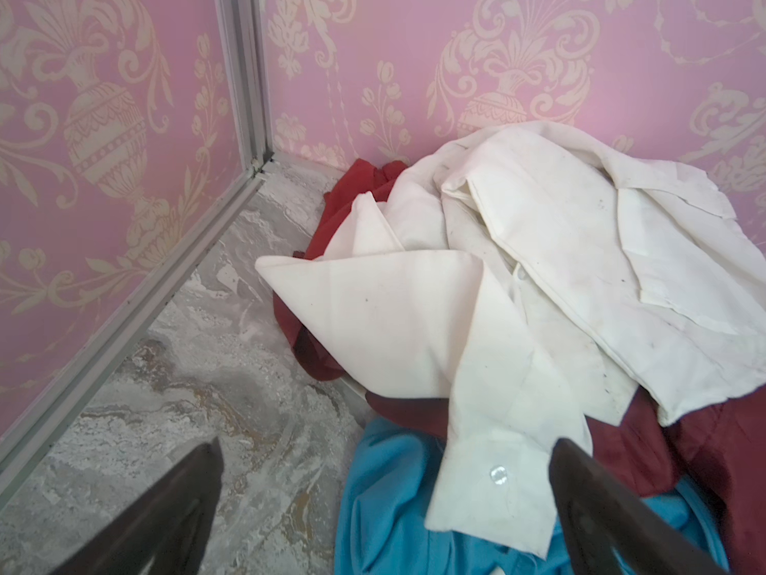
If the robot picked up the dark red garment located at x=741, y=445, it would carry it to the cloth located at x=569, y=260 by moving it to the left in the frame.
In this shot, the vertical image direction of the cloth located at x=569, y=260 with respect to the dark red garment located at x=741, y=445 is up.
